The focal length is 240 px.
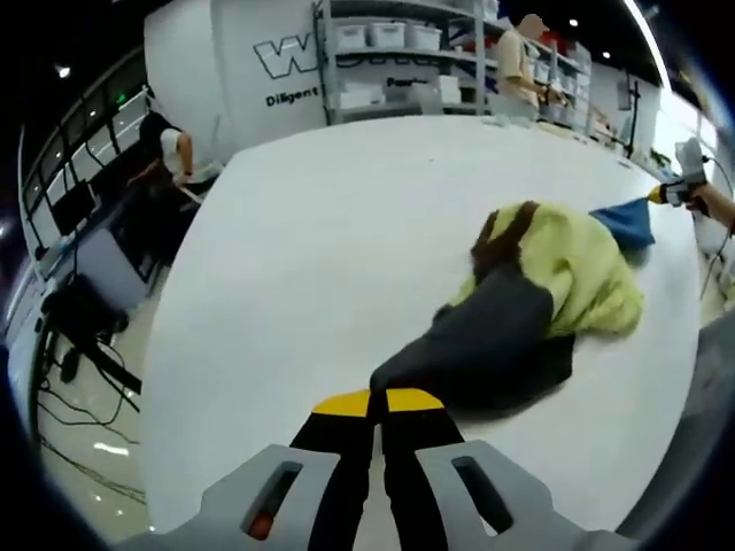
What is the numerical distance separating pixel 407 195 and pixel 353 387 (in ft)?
0.882

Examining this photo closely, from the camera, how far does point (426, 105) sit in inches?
63.42

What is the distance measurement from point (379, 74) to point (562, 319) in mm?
2859

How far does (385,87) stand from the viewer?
6.875 feet

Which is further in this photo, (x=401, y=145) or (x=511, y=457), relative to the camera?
(x=401, y=145)

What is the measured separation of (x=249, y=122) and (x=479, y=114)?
2333 millimetres

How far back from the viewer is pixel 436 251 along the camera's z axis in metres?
0.243

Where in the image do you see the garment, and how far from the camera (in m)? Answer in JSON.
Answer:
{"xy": [540, 304], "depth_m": 0.124}

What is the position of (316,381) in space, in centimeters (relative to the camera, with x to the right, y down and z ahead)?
(-4.0, 7.5, 15.7)

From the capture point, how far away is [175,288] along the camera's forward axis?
0.241m

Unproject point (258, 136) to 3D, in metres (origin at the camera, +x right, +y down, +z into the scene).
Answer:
(-1.142, -1.396, 1.972)

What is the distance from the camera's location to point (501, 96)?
0.990 metres

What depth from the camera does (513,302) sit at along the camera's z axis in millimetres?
129

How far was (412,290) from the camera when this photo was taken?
20.9cm

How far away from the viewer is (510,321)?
12.2 centimetres

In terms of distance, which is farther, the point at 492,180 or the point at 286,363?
the point at 492,180

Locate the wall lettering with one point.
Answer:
(287,57)

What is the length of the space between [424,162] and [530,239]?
12.62 inches

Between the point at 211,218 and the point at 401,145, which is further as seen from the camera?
the point at 401,145
